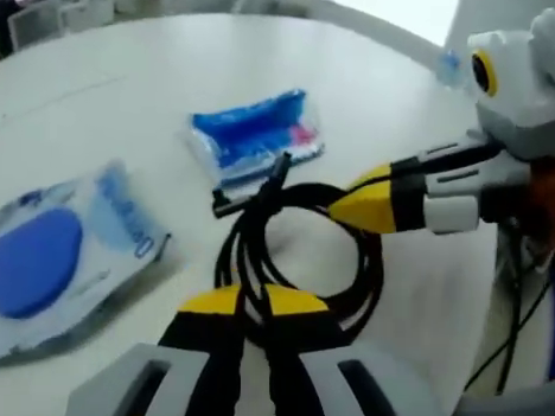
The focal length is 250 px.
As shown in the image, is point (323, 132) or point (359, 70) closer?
point (323, 132)

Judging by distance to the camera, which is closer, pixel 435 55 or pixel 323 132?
pixel 323 132

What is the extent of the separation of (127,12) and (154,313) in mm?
3623

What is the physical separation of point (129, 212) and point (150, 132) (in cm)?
12.4

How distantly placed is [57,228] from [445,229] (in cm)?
24.3

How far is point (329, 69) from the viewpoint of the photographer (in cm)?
50.5

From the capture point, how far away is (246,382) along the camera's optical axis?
11.7cm

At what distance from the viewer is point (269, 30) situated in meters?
0.720

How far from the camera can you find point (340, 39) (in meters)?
0.905

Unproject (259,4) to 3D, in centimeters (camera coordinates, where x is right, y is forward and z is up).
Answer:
(-6.9, 102.4, 108.5)

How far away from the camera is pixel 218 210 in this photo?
0.492 feet

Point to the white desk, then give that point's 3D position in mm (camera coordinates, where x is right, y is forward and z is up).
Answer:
[88,103], at (-248, 241, 133)

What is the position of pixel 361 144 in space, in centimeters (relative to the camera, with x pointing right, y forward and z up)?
(10.8, 30.3, 7.9)

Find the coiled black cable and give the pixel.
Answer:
[306,257]

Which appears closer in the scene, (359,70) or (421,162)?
(421,162)

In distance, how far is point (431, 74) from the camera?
3.500 ft

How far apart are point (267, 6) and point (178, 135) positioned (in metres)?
1.378

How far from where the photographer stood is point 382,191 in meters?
0.137

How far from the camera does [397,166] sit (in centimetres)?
16.1
